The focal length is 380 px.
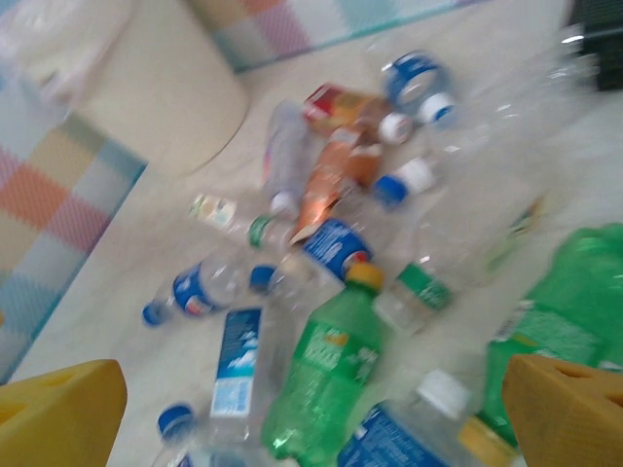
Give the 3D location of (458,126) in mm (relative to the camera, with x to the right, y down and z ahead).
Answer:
(130, -93, 328)

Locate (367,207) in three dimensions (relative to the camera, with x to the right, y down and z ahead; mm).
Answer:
(60, -27, 381)

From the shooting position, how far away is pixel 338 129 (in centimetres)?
39.9

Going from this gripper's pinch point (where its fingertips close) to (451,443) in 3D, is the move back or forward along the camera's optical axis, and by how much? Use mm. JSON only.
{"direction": "forward", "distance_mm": 136}

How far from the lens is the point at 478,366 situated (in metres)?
0.28

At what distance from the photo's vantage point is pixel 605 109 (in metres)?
0.33

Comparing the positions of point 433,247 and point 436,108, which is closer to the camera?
point 433,247

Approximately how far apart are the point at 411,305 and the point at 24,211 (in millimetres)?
706

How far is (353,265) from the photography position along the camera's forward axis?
32.7 centimetres

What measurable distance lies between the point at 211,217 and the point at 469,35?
0.39 metres

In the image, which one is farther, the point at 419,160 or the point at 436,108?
the point at 436,108

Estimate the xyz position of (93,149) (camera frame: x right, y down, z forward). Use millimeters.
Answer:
(-426, -171, 760)

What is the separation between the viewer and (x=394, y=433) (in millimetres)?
223

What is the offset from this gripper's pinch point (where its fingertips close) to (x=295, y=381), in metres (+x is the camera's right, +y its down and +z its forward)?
(-0.010, 0.074, 0.191)

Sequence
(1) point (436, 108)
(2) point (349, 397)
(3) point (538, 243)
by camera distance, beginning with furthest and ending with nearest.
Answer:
(1) point (436, 108), (3) point (538, 243), (2) point (349, 397)

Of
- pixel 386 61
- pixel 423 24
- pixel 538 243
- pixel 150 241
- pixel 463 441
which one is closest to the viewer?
pixel 463 441

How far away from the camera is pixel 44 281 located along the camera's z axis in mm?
707

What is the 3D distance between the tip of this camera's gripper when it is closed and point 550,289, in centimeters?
19.7

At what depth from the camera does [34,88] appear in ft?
1.71

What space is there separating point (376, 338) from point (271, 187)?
0.22m

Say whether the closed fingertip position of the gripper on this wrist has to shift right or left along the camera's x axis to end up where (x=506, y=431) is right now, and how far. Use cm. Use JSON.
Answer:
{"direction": "right", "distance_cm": 11.0}

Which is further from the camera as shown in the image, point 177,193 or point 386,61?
point 177,193

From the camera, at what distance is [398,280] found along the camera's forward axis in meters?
0.30

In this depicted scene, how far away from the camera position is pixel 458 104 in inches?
14.70

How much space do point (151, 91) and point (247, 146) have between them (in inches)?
6.18

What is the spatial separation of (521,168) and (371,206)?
0.14 meters

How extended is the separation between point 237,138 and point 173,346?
0.35 meters
